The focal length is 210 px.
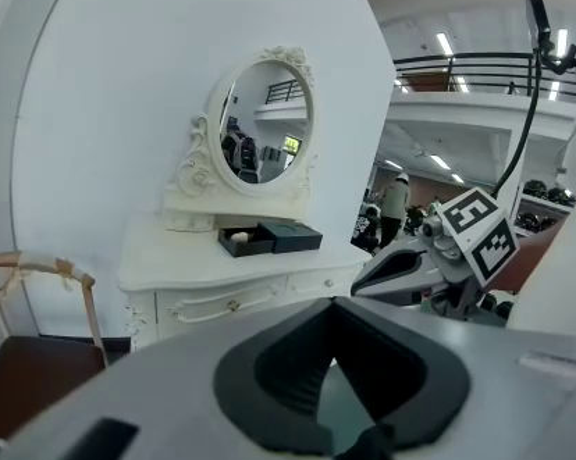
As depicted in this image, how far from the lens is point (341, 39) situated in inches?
34.80

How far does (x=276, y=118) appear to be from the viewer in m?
0.948

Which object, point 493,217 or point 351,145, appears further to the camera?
point 351,145

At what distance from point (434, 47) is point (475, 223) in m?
6.034

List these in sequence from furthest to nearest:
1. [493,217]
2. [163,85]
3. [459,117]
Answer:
1. [459,117]
2. [163,85]
3. [493,217]

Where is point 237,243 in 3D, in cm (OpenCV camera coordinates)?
(-16.5, 4.6, 68.8)

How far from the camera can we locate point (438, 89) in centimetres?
228.5

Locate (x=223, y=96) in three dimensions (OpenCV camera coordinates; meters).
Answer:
(-0.279, -0.526, 0.740)

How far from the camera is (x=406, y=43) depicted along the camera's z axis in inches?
132.26

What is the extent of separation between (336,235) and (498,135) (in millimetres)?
2807

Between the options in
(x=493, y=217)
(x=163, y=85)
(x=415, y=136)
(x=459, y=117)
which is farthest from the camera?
(x=415, y=136)

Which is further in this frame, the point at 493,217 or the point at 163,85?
the point at 163,85

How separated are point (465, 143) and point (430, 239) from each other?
13.462 feet

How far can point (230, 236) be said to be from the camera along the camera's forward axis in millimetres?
781

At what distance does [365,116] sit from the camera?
3.995 ft

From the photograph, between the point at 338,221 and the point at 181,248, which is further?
the point at 338,221

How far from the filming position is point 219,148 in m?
0.817

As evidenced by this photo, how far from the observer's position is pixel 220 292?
58.2 centimetres

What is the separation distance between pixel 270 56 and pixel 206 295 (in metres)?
0.950

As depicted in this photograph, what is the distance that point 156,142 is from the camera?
28.72 inches

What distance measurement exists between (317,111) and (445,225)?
3.324 feet

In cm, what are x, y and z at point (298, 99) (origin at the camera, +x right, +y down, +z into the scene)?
(3.6, -67.0, 95.1)

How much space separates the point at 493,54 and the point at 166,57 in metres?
3.958
